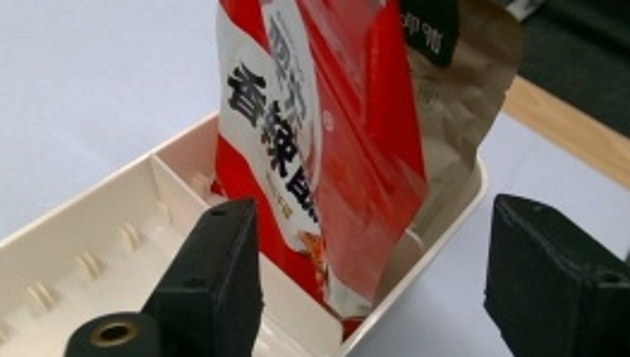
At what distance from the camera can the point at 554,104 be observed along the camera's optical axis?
440 mm

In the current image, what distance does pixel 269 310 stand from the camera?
266 millimetres

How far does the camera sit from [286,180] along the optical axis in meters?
0.21

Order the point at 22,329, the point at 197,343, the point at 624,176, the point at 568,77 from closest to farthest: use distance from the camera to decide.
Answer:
the point at 197,343
the point at 22,329
the point at 624,176
the point at 568,77

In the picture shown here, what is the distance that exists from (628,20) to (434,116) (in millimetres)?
1919

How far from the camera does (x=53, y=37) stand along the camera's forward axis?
1.266 ft

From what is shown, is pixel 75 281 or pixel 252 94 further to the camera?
pixel 75 281

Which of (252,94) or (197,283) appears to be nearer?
(197,283)

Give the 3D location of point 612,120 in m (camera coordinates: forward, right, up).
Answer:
(1.439, 0.834, 0.161)

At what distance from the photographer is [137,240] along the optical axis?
11.15 inches

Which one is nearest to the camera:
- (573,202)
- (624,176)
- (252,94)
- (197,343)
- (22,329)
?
(197,343)

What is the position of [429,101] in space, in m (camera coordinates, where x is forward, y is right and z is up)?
(0.228, 0.050, 0.033)

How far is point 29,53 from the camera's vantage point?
14.68 inches

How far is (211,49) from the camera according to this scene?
1.311 ft

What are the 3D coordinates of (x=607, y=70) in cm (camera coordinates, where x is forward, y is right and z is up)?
(157.9, 89.7, 33.0)

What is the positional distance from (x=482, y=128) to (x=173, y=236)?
17.5 cm

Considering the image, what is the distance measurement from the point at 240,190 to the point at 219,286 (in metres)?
0.20

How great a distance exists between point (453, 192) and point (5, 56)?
32.1 centimetres

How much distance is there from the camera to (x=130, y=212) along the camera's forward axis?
0.27m

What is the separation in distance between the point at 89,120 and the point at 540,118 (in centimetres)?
34.0

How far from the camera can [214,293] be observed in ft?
0.23

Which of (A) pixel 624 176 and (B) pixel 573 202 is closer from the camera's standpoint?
(B) pixel 573 202

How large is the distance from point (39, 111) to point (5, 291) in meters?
0.15
